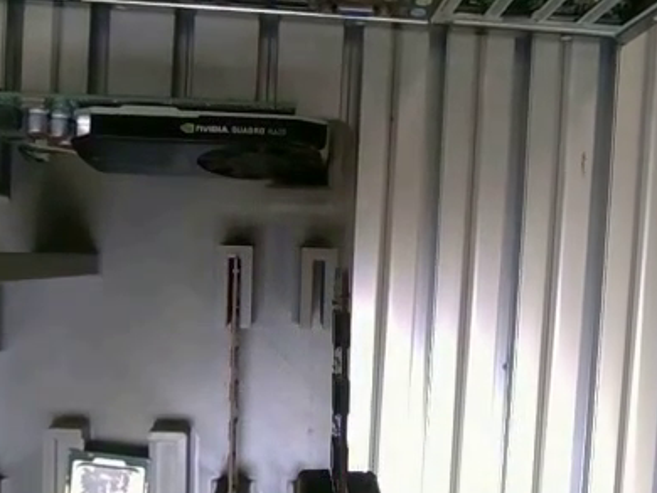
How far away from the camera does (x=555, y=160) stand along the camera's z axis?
1.033 feet

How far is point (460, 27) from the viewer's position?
0.312m

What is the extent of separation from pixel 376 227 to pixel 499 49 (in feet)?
0.324

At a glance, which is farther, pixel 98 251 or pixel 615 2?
pixel 98 251

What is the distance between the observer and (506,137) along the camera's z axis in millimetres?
313

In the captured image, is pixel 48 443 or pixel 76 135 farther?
pixel 48 443

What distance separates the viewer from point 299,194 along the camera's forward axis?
0.993 ft

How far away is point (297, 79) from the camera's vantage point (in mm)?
307

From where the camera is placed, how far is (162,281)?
0.299 meters

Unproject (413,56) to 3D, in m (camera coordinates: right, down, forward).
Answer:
(0.038, -0.086, 0.311)

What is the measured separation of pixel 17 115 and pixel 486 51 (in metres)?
0.203

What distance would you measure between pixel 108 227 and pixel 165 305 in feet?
0.142

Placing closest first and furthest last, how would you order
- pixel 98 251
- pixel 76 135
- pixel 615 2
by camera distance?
pixel 76 135, pixel 615 2, pixel 98 251

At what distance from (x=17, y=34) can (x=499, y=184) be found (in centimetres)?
23.1

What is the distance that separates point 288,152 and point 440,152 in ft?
0.316

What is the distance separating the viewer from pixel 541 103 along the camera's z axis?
31.4 cm

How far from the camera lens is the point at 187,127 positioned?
0.751 ft

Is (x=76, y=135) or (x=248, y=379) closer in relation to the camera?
(x=76, y=135)

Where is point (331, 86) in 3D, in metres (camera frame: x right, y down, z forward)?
(0.001, -0.072, 0.308)

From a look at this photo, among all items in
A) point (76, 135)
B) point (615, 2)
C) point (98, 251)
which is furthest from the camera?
point (98, 251)

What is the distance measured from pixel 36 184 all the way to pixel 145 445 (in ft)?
0.423

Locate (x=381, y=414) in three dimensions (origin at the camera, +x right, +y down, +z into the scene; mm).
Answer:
(25, 79, 309)

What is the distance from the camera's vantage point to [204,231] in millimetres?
300
